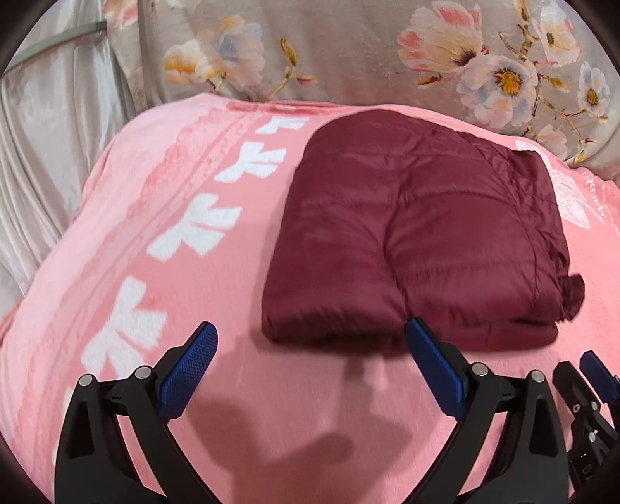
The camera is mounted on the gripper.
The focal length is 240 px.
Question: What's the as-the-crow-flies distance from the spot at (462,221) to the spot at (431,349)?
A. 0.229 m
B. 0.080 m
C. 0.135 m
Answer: B

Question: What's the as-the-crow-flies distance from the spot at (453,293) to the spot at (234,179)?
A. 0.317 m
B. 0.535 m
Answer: A

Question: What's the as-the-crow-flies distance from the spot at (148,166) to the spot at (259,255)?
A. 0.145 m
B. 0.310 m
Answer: B

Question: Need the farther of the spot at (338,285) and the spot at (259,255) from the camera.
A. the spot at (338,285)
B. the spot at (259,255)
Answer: B

